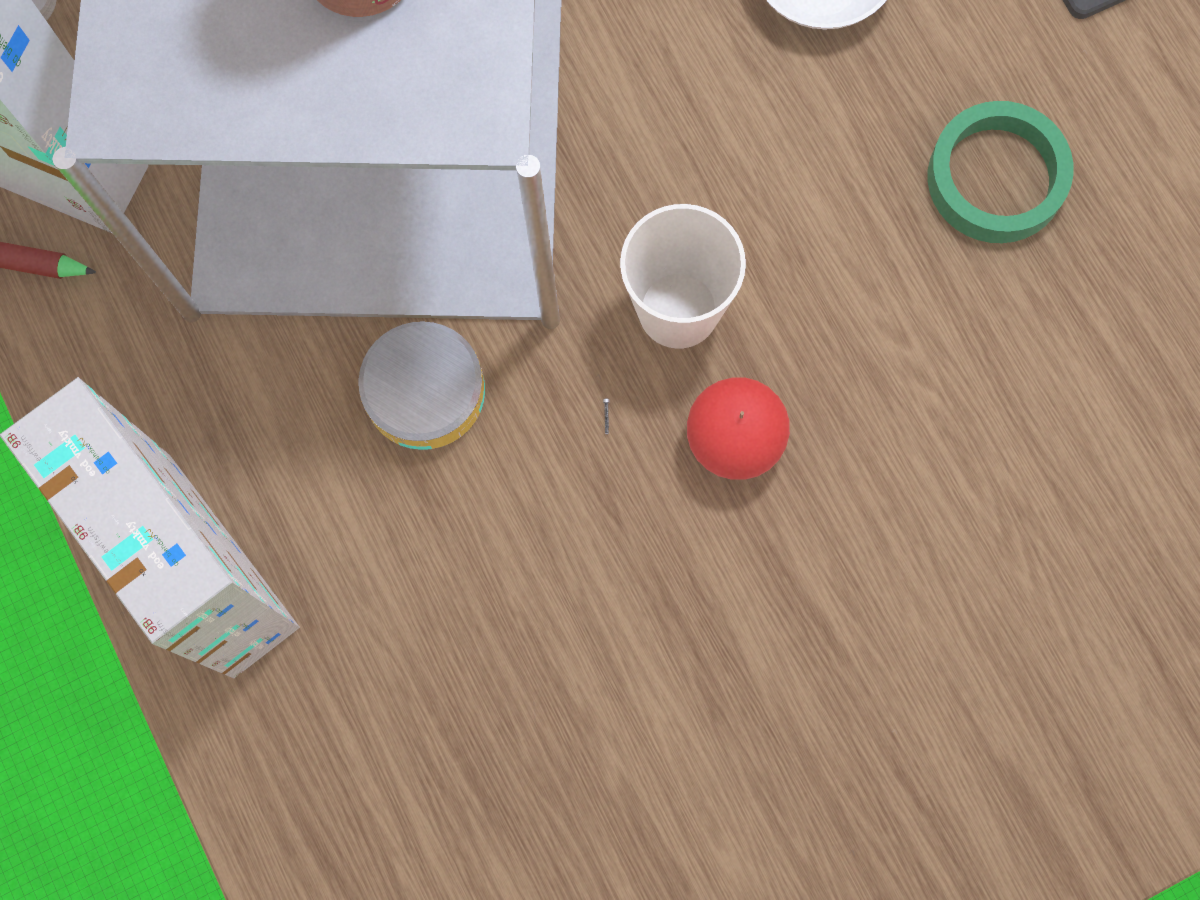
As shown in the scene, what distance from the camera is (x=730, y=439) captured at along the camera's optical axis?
3.653 feet

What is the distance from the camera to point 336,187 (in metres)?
1.22

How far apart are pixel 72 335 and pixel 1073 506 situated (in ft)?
2.34

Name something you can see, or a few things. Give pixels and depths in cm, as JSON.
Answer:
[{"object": "cup", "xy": [682, 272], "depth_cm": 119.8}]

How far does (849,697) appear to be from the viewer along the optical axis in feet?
3.72

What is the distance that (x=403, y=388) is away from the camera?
1153mm

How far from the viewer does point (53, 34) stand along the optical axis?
1028mm

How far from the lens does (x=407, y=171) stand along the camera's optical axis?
1.22m

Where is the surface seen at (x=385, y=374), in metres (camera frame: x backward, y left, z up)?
(-1.155, 0.147, 0.052)

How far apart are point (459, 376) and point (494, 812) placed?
0.29 m

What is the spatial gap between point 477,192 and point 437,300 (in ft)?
0.28

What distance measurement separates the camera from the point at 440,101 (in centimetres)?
93.6

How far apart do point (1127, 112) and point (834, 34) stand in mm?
220

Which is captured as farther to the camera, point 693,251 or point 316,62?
point 693,251

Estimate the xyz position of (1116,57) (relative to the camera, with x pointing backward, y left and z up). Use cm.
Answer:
(-123.8, -37.9, 28.8)

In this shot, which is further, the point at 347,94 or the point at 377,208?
the point at 377,208

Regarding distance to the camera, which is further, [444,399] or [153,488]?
[444,399]

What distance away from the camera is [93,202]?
97.9 cm
